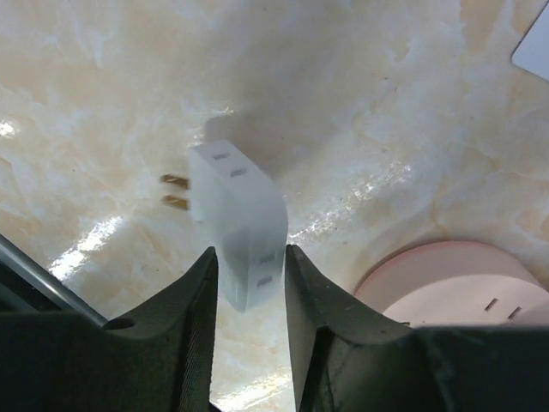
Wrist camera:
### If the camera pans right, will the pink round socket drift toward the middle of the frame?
yes

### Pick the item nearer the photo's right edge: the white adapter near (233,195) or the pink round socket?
the pink round socket

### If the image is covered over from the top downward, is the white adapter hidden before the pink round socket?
yes

